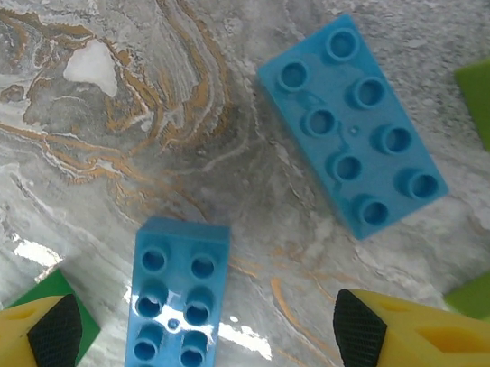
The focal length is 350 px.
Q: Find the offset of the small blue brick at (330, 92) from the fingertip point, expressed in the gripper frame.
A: right 3.8 centimetres; up 5.0 centimetres; forward 3.7 centimetres
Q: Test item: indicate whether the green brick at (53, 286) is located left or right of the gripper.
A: left
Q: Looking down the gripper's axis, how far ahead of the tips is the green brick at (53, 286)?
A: 3.6 centimetres
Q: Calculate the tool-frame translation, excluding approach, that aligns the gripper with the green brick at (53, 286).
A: left 5.9 centimetres; down 2.5 centimetres
